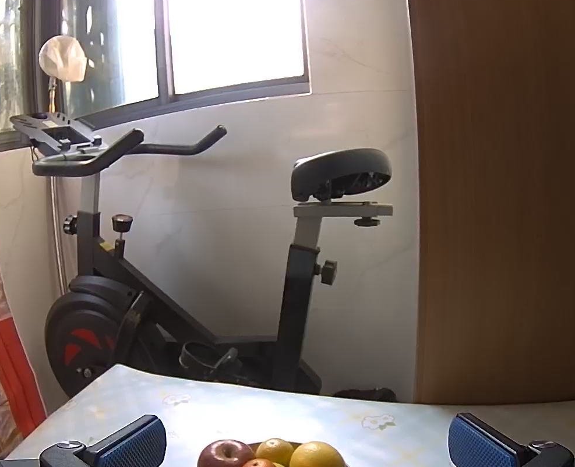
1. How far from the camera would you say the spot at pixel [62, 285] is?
53.3 in.
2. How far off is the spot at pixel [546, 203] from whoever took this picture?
18.6 in.
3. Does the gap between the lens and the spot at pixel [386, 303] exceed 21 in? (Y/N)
Y.
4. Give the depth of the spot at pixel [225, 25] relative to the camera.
50.1 in.
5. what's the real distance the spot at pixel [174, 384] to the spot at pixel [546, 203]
24.2 in.
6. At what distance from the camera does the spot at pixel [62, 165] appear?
31.0 in.
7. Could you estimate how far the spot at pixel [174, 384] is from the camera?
26.2 in.
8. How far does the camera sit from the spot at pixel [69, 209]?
54.3 in.
